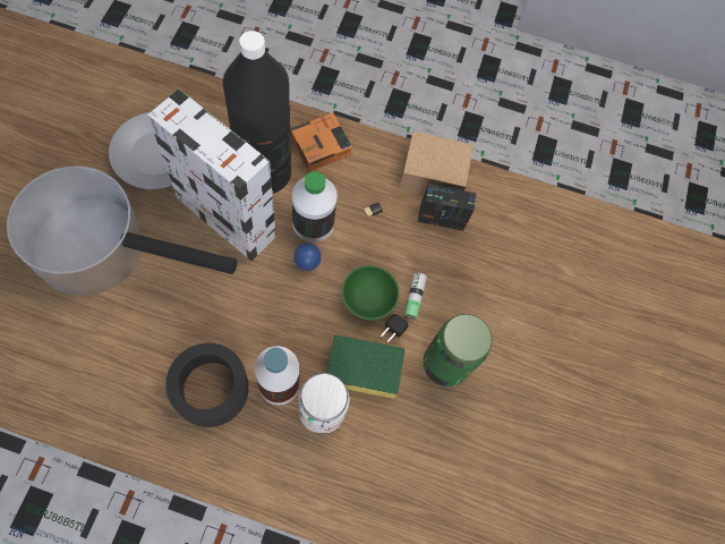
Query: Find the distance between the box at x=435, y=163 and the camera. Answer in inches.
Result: 42.0 inches.
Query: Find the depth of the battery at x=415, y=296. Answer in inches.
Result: 40.0 inches.
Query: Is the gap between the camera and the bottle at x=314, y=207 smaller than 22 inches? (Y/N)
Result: N.
